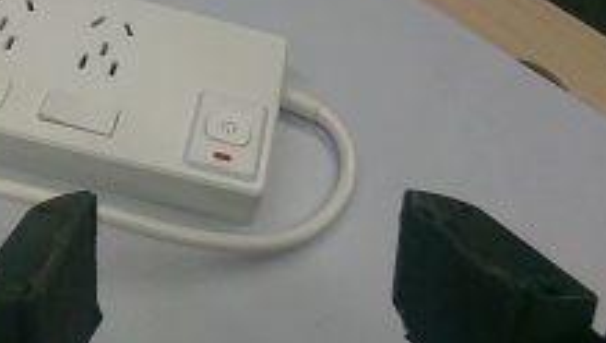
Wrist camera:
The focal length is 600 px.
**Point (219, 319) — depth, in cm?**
22.3 cm, roughly.

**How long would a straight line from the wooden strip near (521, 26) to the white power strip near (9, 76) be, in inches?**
I'd say 12.3 in.

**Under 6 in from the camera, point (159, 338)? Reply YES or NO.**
NO

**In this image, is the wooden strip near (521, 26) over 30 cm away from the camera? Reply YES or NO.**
YES

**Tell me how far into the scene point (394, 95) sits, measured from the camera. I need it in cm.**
Roughly 31.2 cm from the viewpoint.

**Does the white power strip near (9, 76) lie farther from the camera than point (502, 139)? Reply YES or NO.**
NO

